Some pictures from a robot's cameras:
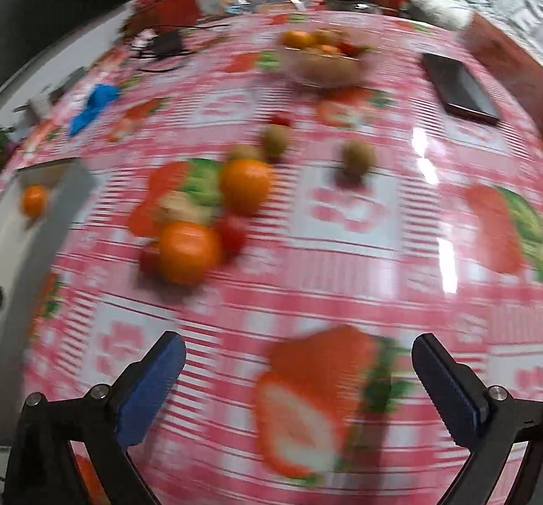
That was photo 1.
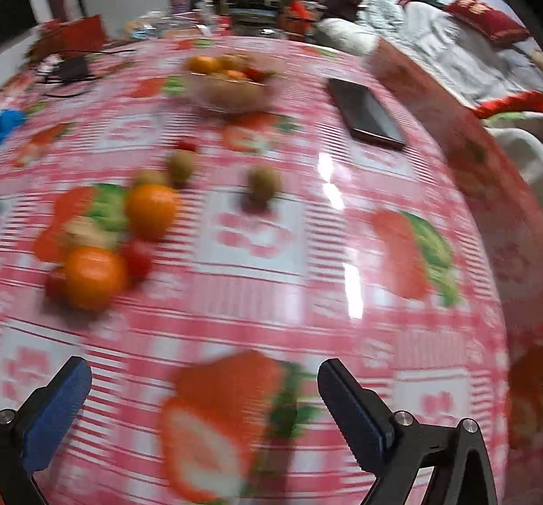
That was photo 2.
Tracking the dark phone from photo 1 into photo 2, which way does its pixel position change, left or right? left
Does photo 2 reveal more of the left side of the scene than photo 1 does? no
